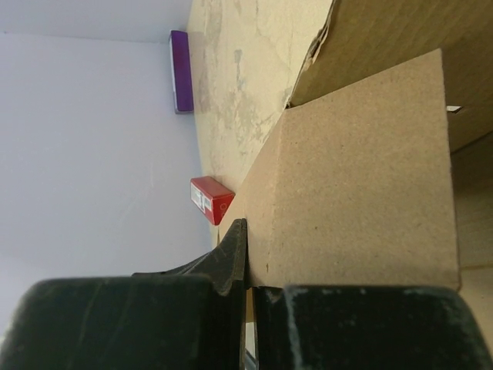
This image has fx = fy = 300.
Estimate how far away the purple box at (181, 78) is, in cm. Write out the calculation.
Real size ≈ 19.1 cm
Edge pixels: (178, 30), (184, 113)
Size in pixels = √((184 - 178)² + (113 - 30)²) = 83 px
Distance from the camera = focal length · real size / size in pixels = 300 · 19.1 / 83 = 69.0 cm
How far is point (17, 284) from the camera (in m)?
0.62
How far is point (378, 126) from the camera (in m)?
0.07
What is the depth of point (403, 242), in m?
0.06
